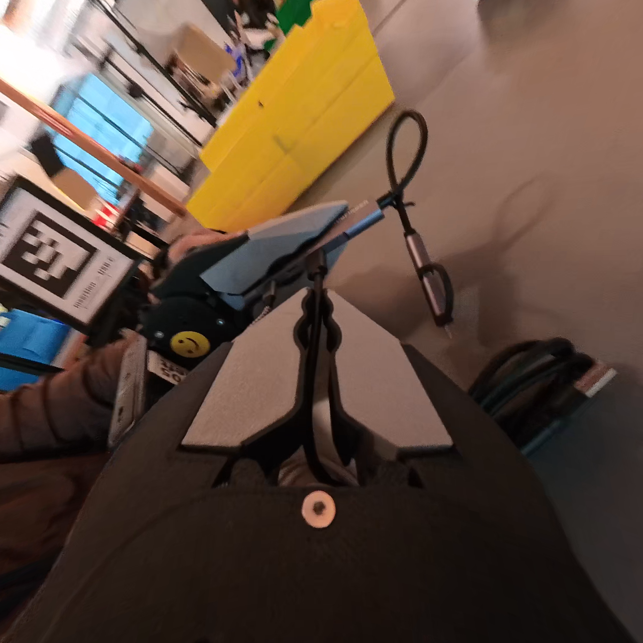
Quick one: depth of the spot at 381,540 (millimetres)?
It's about 47 millimetres away.
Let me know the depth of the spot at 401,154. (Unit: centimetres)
Close to 27.7 centimetres.
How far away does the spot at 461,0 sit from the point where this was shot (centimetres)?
It's 33.0 centimetres away.
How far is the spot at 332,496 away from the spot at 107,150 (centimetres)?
Close to 568.1 centimetres.
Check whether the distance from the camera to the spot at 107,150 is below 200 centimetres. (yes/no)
no
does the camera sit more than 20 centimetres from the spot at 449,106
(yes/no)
yes
